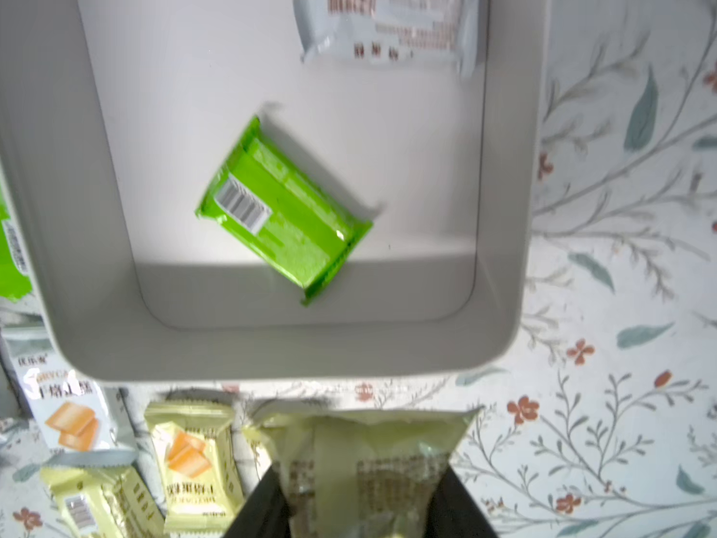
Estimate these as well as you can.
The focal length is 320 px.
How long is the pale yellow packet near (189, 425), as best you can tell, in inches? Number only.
3.4

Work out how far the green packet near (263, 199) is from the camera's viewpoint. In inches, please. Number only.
6.1

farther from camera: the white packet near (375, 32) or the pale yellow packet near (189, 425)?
pale yellow packet

